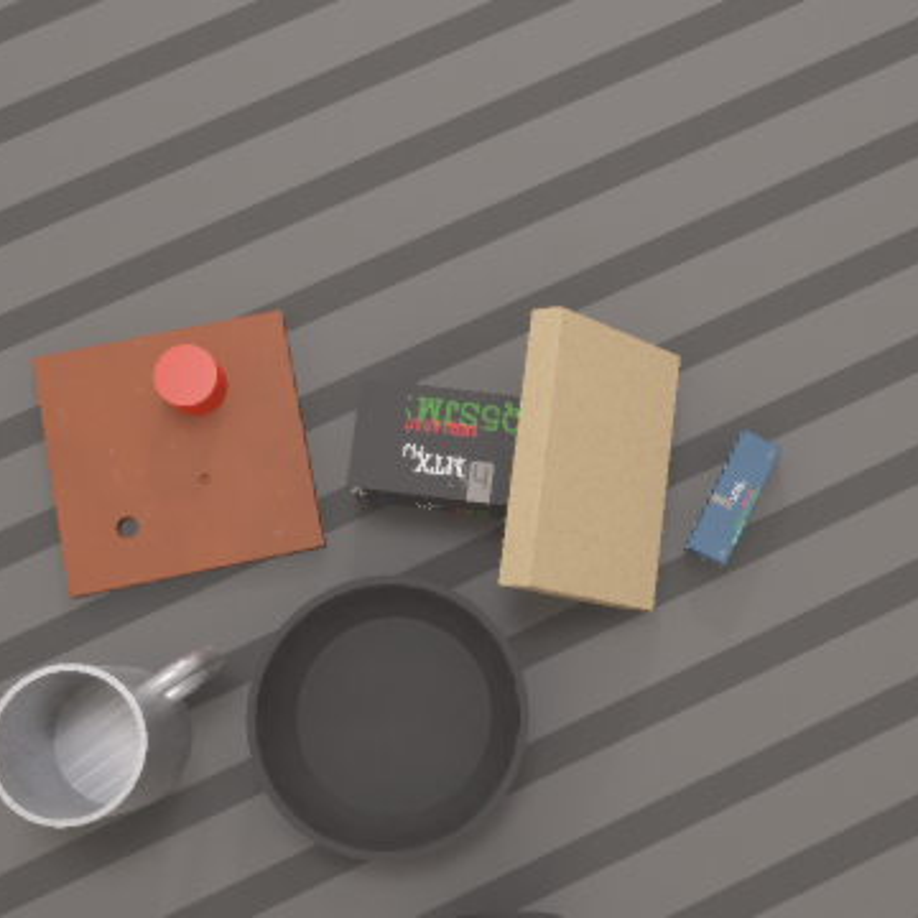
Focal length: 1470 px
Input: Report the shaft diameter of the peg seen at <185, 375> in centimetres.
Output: 3 cm
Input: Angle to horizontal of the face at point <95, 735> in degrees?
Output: 0 deg
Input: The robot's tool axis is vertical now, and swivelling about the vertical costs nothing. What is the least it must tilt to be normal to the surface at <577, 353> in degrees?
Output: 48 deg
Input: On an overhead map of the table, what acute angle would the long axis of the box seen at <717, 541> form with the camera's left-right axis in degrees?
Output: 63 deg
